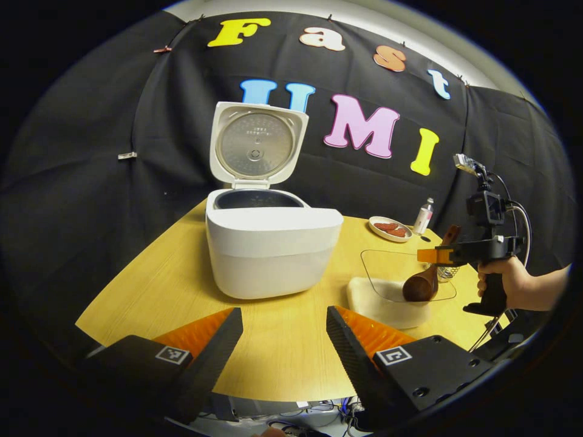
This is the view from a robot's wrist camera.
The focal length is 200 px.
Can you measure the point at x=185, y=292 to the point at x=238, y=250?
A. 8.8 centimeters B. 17.3 centimeters
=> B
Can you measure the point at x=435, y=301 to the point at x=162, y=321?
A. 58.7 centimeters B. 121.8 centimeters C. 175.4 centimeters D. 84.6 centimeters
=> A
Can you measure the point at x=310, y=113 to the point at x=353, y=342?
A. 88.6 centimeters B. 365.9 centimeters C. 228.0 centimeters D. 142.1 centimeters
=> A
As seen in the photo, which lies farther from the camera: the point at x=238, y=250 or the point at x=310, y=113?
A. the point at x=310, y=113 B. the point at x=238, y=250
=> A
